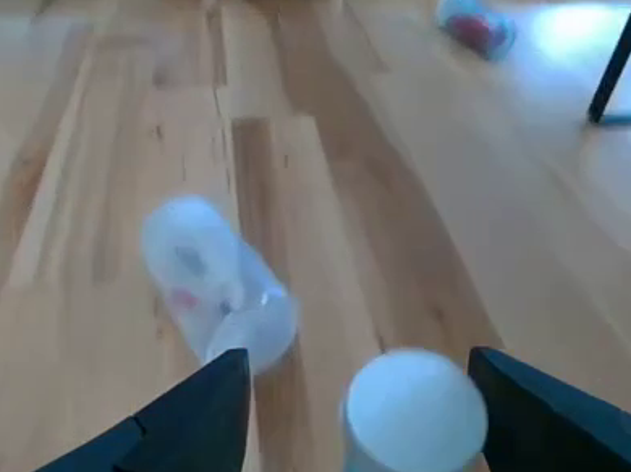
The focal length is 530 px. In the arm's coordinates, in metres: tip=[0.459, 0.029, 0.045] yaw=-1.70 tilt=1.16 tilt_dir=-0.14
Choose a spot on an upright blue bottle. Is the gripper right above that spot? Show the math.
Upright blue bottle: pixel (405, 448)
Going straight down, the gripper lands at: (368, 367)
Gap right in the image ≈ 0.005 m
Gap up in the image ≈ -0.021 m
Image right, in the arm's axes = (cos(yaw), sin(yaw)) = (cos(-1.70), sin(-1.70)) = (-0.129, -0.992)
Image up, in the arm's axes = (-sin(yaw), cos(yaw)) = (0.992, -0.129)
Move = gap right × image right + gap up × image up = 0.005 × (-0.129, -0.992) + (-0.021) × (0.992, -0.129) = (-0.021, -0.002) m
New position = tip + move = (0.459, 0.029) + (-0.021, -0.002) = (0.438, 0.027) m
Distance to move = √((-0.021)² + (-0.002)²) = 0.021 m
Lined up (within 0.02 m)? 0.021 ≥ 0.02, so no
